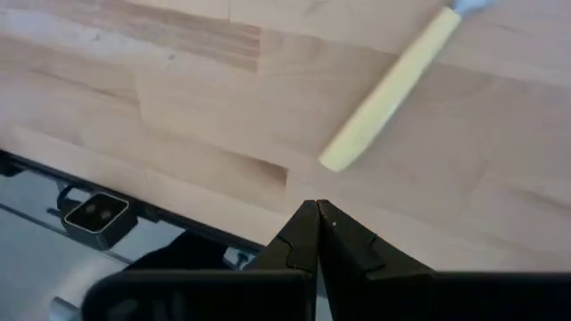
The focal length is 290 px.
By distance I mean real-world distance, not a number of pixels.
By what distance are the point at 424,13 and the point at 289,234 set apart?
0.438 ft

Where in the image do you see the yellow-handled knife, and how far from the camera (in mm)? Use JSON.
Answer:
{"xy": [393, 85], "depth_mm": 154}

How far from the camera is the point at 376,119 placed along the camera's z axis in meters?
0.16

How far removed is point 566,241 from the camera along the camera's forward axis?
17.4 cm

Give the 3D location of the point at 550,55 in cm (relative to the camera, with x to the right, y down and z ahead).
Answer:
(12.4, -5.0, 13.4)

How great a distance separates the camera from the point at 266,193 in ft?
0.78

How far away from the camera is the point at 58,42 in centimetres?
23.4

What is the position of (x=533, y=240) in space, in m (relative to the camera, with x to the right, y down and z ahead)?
(0.157, 0.050, 0.181)

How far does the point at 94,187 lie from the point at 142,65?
16.5 cm

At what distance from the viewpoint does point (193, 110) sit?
0.22 m

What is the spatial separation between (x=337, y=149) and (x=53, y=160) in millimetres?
330

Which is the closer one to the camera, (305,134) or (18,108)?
(305,134)

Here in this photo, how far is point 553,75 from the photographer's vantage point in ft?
0.45

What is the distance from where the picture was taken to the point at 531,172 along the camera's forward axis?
16.2cm

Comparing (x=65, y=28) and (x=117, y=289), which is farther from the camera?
(x=65, y=28)

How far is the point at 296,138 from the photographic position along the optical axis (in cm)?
20.3

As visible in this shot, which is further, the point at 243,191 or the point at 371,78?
the point at 243,191

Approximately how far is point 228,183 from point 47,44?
192mm
